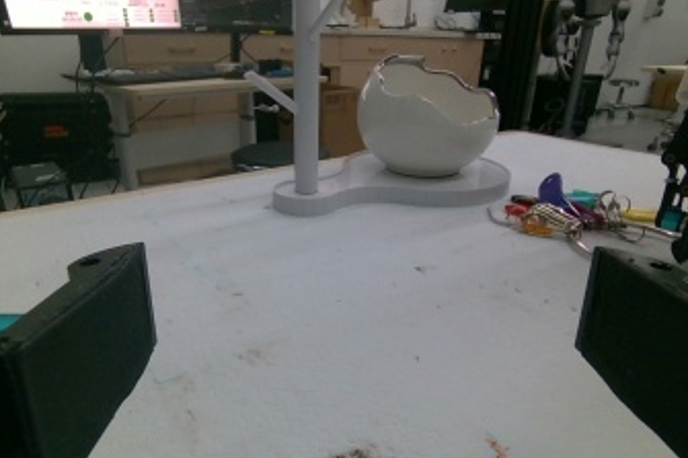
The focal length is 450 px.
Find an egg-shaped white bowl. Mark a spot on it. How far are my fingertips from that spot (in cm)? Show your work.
Where the fingertips would meet: at (361, 263), depth ~ 11.2 cm
Egg-shaped white bowl: at (428, 118), depth ~ 38.1 cm
Ahead = object depth - fingertip depth = 38.1 - 11.2 = 26.9 cm
Right of the fingertips ~ 8.3 cm
Down from the fingertips ~ -10.8 cm
Total distance = sqrt(ahead**2 + right**2 + down**2) = sqrt(26.9**2 + 8.3**2 + (-10.8)**2) = 30.2 cm
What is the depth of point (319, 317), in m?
0.231
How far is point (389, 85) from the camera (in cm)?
44.7
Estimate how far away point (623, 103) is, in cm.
439.4
